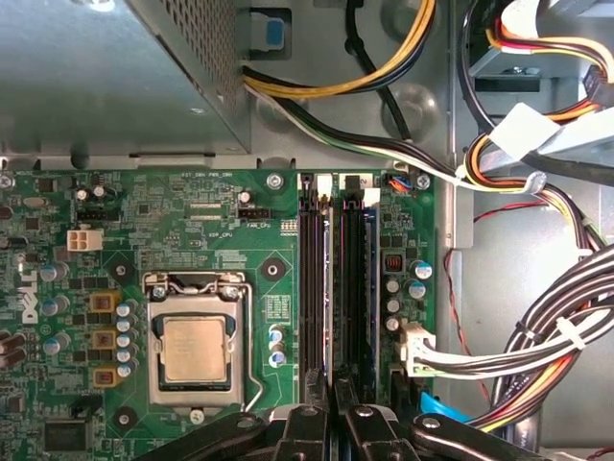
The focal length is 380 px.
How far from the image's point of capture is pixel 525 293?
206mm

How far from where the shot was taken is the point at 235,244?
0.189 m

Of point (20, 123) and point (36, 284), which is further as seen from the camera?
point (36, 284)

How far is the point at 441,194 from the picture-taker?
0.197 m

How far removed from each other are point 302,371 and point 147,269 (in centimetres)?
9.2

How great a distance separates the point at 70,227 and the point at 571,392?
28.6cm

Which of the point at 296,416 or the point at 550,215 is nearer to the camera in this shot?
the point at 296,416

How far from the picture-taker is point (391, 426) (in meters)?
0.099

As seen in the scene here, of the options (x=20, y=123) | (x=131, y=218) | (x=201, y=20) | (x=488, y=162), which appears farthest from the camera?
(x=131, y=218)

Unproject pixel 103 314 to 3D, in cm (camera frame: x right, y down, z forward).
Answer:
(-10.0, 3.9, 18.7)

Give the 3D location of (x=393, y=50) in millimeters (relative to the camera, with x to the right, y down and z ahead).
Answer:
(46, -97, 197)

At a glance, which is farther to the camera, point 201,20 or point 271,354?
point 271,354

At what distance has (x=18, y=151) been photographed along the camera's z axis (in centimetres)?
18.5

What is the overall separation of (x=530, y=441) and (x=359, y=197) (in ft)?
0.381

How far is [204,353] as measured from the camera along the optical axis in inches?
7.26

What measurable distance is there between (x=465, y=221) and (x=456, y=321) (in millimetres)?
53

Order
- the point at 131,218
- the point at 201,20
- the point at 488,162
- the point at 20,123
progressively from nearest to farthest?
1. the point at 201,20
2. the point at 20,123
3. the point at 488,162
4. the point at 131,218

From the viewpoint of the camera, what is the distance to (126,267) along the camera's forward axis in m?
0.188

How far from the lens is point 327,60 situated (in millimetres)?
197

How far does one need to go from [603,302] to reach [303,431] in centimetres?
11.7

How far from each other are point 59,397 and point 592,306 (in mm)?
241

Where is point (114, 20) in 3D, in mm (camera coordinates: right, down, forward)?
(-33, -37, 65)

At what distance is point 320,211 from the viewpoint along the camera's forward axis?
181 mm
